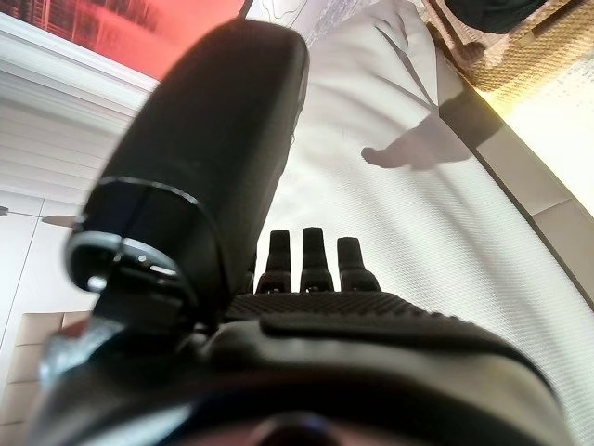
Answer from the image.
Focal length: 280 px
Depth of the surface at <576, 109> from the viewer?
Answer: 557 millimeters
Which is farther out, the surface at <433, 289> or the surface at <475, 117>?
Answer: the surface at <475, 117>
Give the 3D distance separating the surface at <433, 289> and the surface at <338, 148>.
Answer: 234 millimeters
What is the distance between the surface at <450, 244> and the surface at <485, 47>, measured point to point?
Answer: 392 millimeters
Based on this photo, what's the distance between the surface at <576, 109> and the surface at <380, 98>?
Answer: 448 millimeters
Check whether the distance from the camera to the surface at <450, 244> exceeds 170 millimeters.
Answer: yes
From this vantage point, how far off is the surface at <485, 47>?
Answer: 476 millimeters
